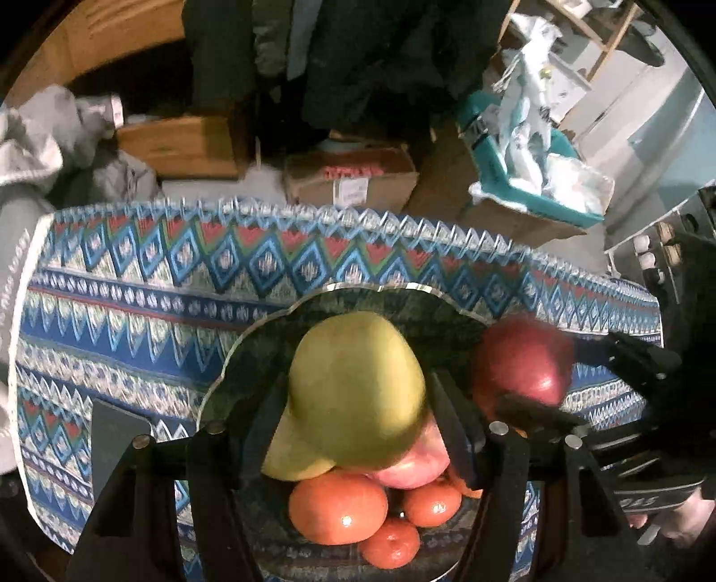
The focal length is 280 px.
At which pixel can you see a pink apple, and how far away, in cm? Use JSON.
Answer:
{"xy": [415, 466], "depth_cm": 14.3}

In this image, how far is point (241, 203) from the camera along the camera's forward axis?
210 mm

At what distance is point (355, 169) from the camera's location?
1.899ft

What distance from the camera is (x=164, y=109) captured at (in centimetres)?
41.2

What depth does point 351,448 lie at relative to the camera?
0.279 ft

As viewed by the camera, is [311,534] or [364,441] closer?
[364,441]

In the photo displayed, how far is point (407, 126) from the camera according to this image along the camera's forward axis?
56.8cm

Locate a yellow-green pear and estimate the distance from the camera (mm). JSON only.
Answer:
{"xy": [353, 384], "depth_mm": 87}

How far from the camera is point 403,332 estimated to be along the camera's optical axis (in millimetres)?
222

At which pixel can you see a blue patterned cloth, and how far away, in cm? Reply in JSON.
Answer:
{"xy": [134, 286], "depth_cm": 18.0}

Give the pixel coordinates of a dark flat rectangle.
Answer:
[112,439]

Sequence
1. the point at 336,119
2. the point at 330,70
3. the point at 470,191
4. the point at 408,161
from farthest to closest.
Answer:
1. the point at 408,161
2. the point at 470,191
3. the point at 336,119
4. the point at 330,70

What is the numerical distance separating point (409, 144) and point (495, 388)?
25.59 inches

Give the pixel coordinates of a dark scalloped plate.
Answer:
(251, 340)

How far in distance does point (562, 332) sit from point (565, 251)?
3.450 ft

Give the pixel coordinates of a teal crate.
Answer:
(514, 178)

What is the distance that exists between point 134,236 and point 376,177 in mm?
465

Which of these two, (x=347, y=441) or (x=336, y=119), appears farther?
(x=336, y=119)

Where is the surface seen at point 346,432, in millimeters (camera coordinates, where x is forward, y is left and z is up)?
(86, 3, -44)

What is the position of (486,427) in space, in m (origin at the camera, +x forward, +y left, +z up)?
(0.074, -0.041, -0.040)

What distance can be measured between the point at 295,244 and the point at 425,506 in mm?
225

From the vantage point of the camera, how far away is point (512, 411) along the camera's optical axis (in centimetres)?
10.8

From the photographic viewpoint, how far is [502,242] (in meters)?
0.26
